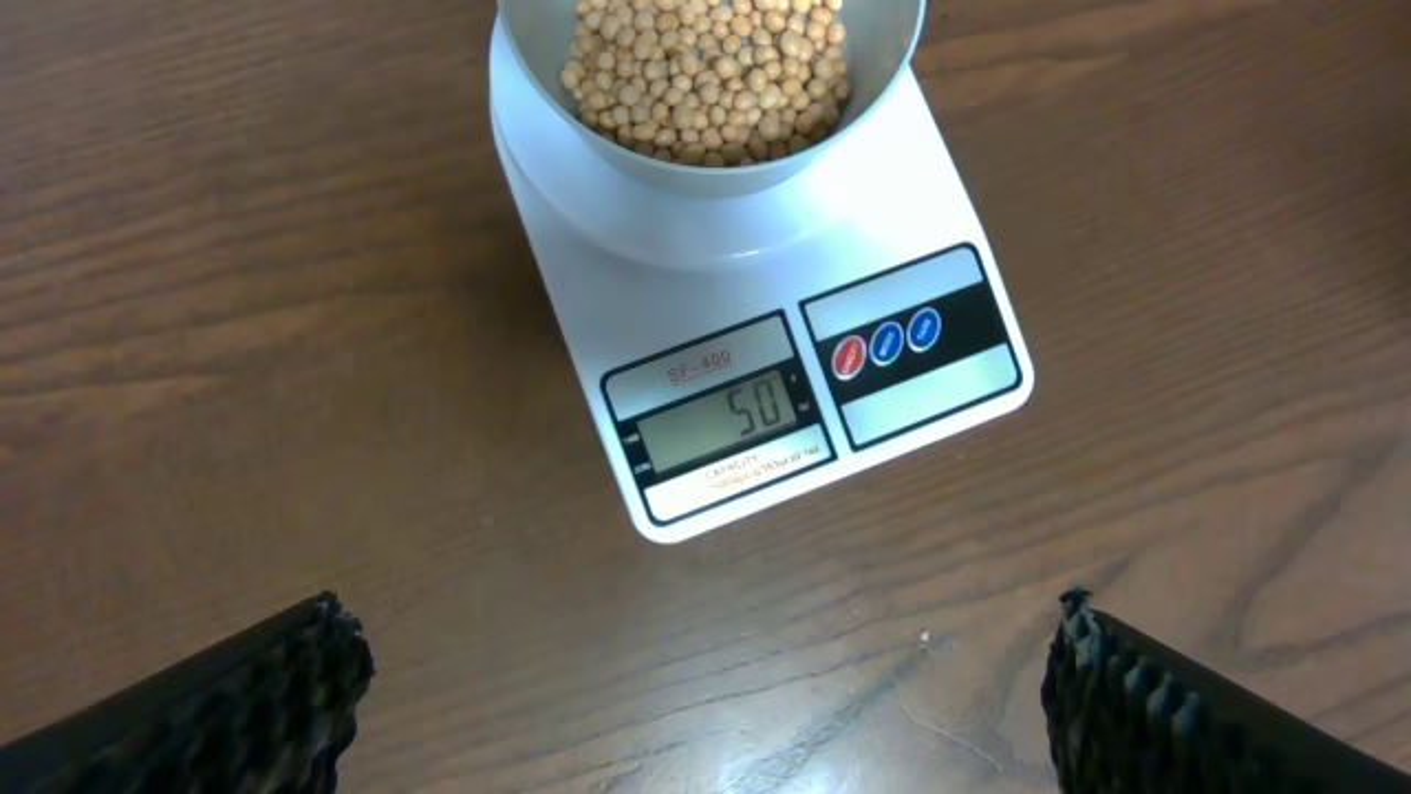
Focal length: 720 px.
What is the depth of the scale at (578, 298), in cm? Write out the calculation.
Real size ≈ 15.4 cm
Opposite edges: (544, 284), (953, 165)
Size in the image = √((953 − 544)² + (284 − 165)²) = 426 px
Depth = focal length × real size ÷ size in the image = 720 × 15.4 ÷ 426 = 26.0 cm
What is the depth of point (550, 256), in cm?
24.4
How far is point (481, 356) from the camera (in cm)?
26.1
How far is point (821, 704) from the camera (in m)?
0.254
